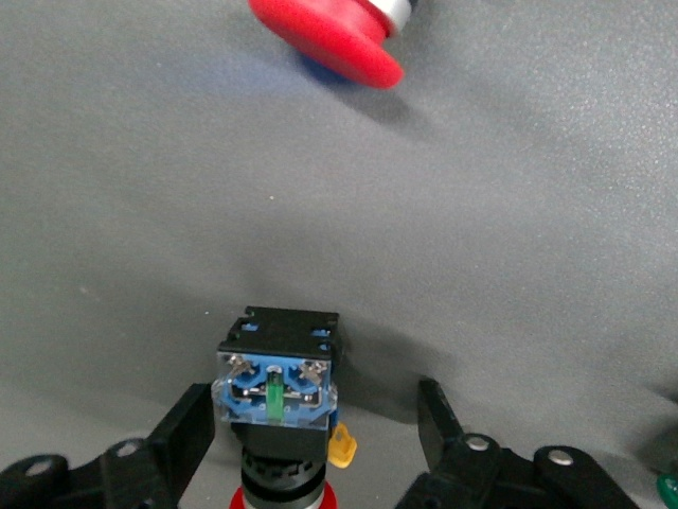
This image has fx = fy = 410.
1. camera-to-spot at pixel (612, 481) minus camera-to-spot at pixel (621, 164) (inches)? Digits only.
-0.9
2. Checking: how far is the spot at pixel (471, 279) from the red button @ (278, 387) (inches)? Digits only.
2.7
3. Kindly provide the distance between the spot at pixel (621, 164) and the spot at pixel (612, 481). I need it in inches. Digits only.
3.3
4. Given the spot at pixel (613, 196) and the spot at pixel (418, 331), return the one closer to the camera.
spot at pixel (613, 196)
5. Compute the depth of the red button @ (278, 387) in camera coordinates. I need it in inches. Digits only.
4.7
